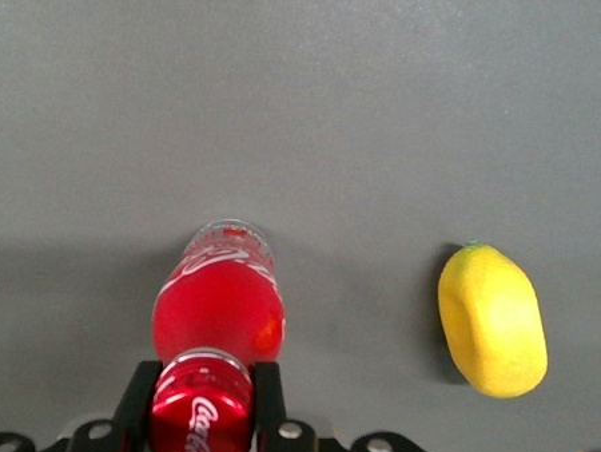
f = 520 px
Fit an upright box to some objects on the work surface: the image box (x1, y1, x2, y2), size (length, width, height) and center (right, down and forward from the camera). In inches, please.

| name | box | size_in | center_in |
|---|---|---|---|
| yellow mango | [438, 242, 548, 399] | [3.1, 1.6, 1.9] | [4.0, 2.0, 12.1] |

